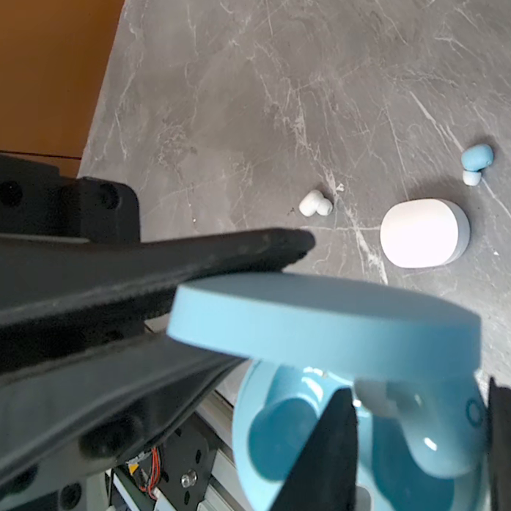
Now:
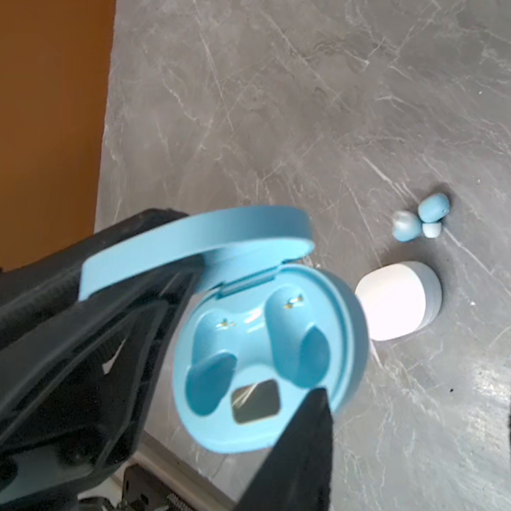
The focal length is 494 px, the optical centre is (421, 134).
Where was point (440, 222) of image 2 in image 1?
[479, 172]
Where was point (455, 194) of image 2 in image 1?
[500, 148]
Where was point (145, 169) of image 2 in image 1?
[166, 51]
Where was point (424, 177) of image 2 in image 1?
[470, 125]
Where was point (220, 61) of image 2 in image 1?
out of view
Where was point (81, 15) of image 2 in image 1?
out of view
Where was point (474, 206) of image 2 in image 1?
out of view
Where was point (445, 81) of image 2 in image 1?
out of view
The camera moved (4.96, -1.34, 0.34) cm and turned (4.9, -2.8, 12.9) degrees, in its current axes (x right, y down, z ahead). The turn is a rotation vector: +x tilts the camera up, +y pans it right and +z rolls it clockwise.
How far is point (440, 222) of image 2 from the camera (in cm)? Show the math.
Same point in image 1: (479, 172)
Lens distortion: small, but non-square pixels can throw off triangulation
Depth ~ 31.6 cm
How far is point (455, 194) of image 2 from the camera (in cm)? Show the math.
Same point in image 1: (500, 148)
Lens distortion: small
Without the rotation = (500, 148) rotated by (-4.9, 2.8, -12.9) degrees = (531, 169)
Parallax in x = 531 - 455 = 76 px
Pixels from centre = 531 - 421 = 110 px
Depth = (focal length * move right - pixels from centre * move ahead) / parallax = (494 * 4.96 - 110 * 0.34) / 76 = (2450.24 - 37.4) / 76 = 2412.84 / 76 = 31.7 cm
